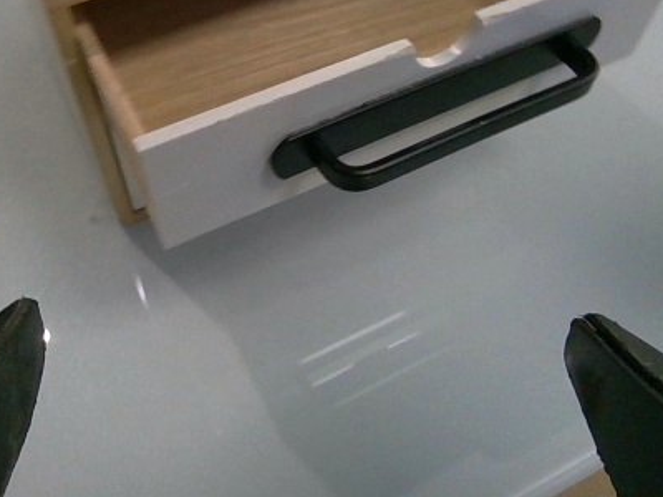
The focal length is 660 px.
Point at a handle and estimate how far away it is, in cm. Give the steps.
Position in the image: (319, 146)
Edges: (429, 78), (459, 150)
Span in pixels = sqrt((459 - 429)^2 + (150 - 78)^2) = 78 px
True span: about 3.9 cm
Depth = focal length * true span / span in pixels = 660 * 3.9 / 78 = 33.0 cm
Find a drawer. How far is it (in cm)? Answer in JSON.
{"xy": [237, 52], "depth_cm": 40.2}
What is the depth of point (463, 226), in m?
0.49
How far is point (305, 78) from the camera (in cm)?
30.2
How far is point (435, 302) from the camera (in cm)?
45.2
